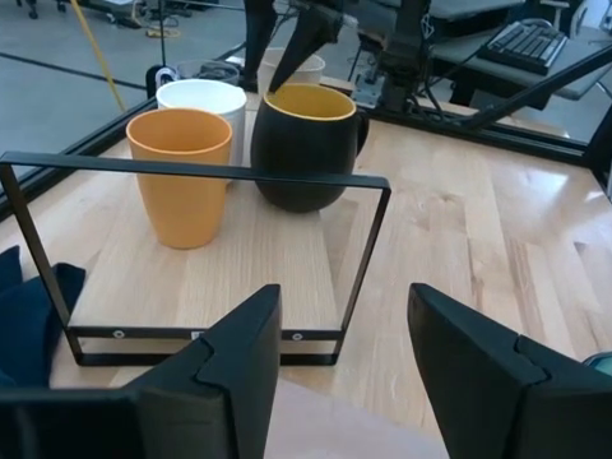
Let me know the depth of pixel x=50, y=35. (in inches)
145.2
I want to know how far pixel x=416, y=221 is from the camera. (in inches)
20.8
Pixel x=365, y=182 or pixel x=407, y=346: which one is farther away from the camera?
pixel x=407, y=346
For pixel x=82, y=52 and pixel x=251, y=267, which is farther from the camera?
pixel x=82, y=52
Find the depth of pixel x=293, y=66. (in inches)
14.5
